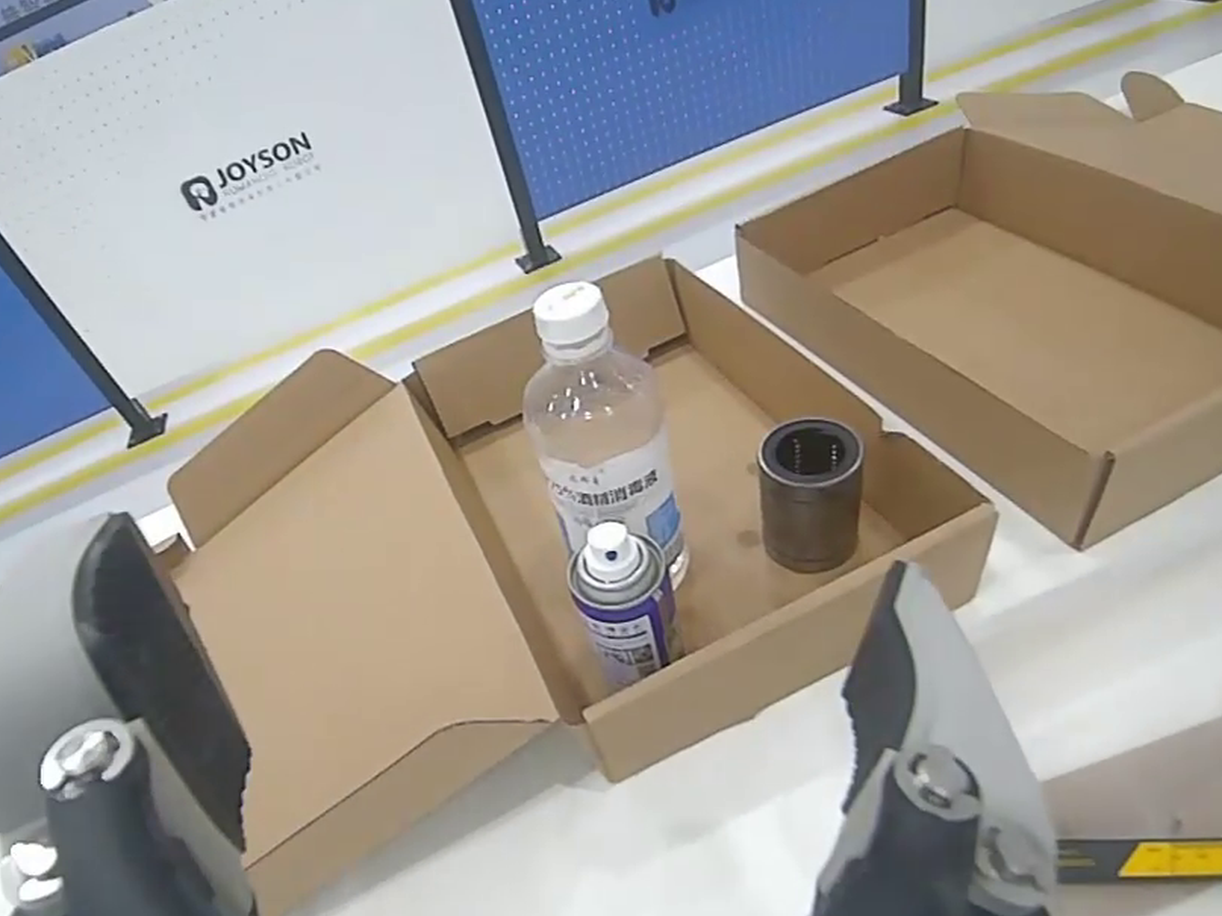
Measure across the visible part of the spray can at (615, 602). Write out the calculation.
Physical size ≈ 4.0 cm
Edge pixels: (582, 617), (669, 581)
Size in the image = √((669 − 582)² + (617 − 581)²) = 94 px
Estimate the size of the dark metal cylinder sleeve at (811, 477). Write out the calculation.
Physical size ≈ 8.1 cm
Edge pixels: (811, 418), (811, 571)
Size in the image = 571 − 418 = 153 px
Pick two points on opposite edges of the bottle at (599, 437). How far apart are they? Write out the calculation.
Physical size ≈ 6.0 cm
Edge pixels: (534, 448), (664, 428)
Size in the image = √((664 − 534)² + (448 − 428)²) = 132 px
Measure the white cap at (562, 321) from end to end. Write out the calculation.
Physical size ≈ 3.1 cm
Edge pixels: (535, 326), (608, 314)
Size in the image = √((608 − 535)² + (326 − 314)²) = 74 px
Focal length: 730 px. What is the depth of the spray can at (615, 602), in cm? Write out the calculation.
Depth = focal length × physical size ÷ size in the image = 730 × 4.0 ÷ 94 = 31.1 cm
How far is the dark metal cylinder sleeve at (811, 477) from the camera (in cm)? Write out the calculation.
Depth = focal length × physical size ÷ size in the image = 730 × 8.1 ÷ 153 = 38.6 cm
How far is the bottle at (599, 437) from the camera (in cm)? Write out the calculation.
Depth = focal length × physical size ÷ size in the image = 730 × 6.0 ÷ 132 = 33.2 cm
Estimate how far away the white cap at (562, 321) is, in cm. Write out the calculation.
Depth = focal length × physical size ÷ size in the image = 730 × 3.1 ÷ 74 = 30.6 cm
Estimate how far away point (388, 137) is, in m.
2.17
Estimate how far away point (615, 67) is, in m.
2.21
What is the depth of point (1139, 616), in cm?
33.0
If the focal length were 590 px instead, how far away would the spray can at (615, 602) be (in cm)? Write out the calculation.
Depth = focal length × physical size ÷ size in the image = 590 × 4.0 ÷ 94 = 25.1 cm
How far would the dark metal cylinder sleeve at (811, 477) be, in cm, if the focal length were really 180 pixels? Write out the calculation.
Depth = focal length × physical size ÷ size in the image = 180 × 8.1 ÷ 153 = 9.5 cm
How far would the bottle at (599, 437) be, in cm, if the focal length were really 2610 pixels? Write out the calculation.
Depth = focal length × physical size ÷ size in the image = 2610 × 6.0 ÷ 132 = 118.6 cm
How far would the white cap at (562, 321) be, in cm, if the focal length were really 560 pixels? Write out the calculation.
Depth = focal length × physical size ÷ size in the image = 560 × 3.1 ÷ 74 = 23.5 cm
